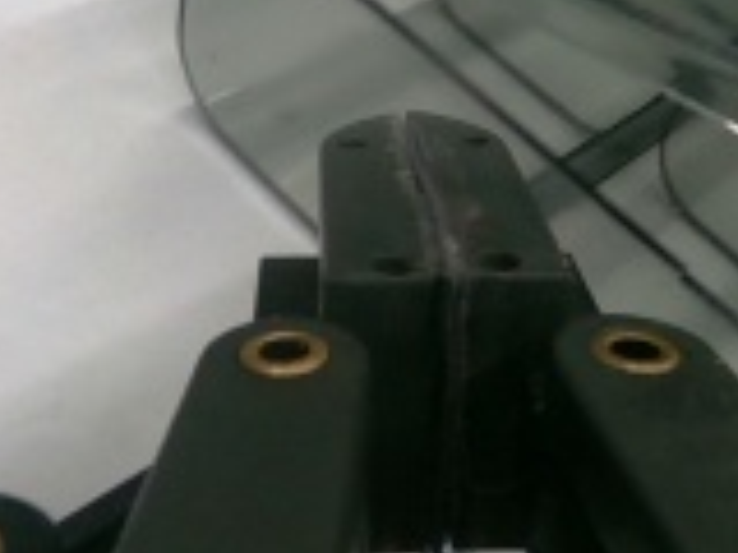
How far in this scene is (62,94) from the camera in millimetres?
165

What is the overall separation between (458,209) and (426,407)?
0.020 metres

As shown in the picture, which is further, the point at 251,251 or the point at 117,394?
the point at 251,251

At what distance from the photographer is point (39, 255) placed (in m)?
0.145

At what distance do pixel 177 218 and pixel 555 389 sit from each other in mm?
93

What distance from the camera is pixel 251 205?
0.531 ft

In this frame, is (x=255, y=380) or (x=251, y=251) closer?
(x=255, y=380)

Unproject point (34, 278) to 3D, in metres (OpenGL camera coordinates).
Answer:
(-0.048, 0.000, -0.143)

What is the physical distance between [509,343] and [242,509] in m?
0.031

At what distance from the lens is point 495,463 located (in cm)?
8.6

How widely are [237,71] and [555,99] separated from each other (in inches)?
2.79

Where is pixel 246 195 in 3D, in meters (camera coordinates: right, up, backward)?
(-0.020, 0.013, -0.162)

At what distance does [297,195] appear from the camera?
160mm

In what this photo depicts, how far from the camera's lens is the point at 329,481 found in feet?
0.211

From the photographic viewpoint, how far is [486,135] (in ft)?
0.361

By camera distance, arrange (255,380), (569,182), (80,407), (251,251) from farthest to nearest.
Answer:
1. (569,182)
2. (251,251)
3. (80,407)
4. (255,380)

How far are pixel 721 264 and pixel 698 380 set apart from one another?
11.3cm

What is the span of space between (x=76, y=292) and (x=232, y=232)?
27 mm

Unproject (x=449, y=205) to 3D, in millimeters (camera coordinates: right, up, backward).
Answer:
(8, 7, -96)

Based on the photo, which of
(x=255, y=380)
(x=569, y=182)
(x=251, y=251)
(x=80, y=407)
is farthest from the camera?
(x=569, y=182)

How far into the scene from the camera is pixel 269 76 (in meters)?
0.149

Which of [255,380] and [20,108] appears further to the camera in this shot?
[20,108]

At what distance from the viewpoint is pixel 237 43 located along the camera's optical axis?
0.150 metres
